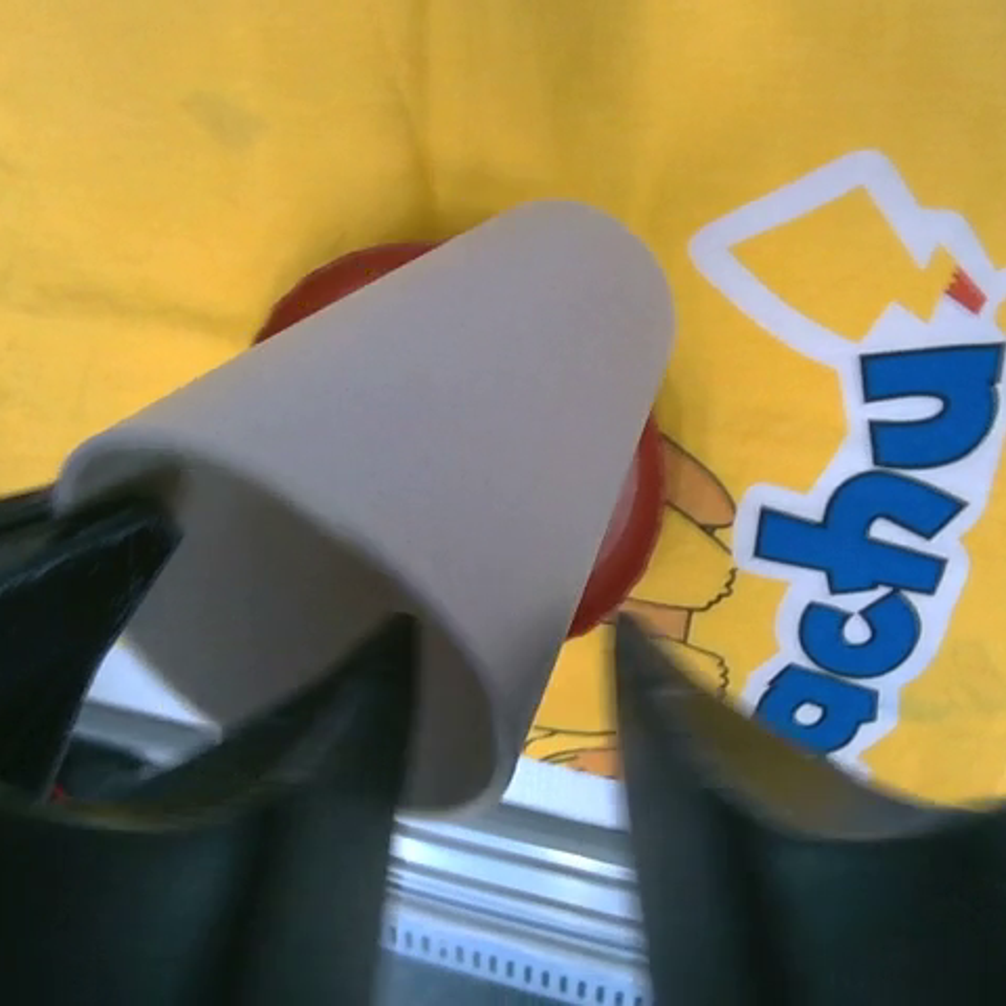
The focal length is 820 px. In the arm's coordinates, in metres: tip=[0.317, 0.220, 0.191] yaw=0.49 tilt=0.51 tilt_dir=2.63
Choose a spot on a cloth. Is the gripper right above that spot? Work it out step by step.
Cloth: at (921, 214)
Going straight down, the gripper lands at: (651, 372)
Error right in the picture ~ 0.079 m
Error up in the picture ~ 0.059 m
Picture right, in the arm's axes = (cos(yaw), sin(yaw)) = (cos(0.49), sin(0.49)) = (0.882, 0.471)
Picture up, in the arm's axes = (-sin(yaw), cos(yaw)) = (-0.471, 0.882)
Move = error right * picture right + error up * picture up = 0.079 * (0.882, 0.471) + 0.059 * (-0.471, 0.882) = (0.042, 0.089) m
Goal = tip + move = (0.317, 0.220) + (0.042, 0.089) = (0.359, 0.309) m
Length of the move = sqrt(0.042**2 + 0.089**2) = 0.098 m
Lined up (within 0.02 m)? 0.098 >= 0.02, so no
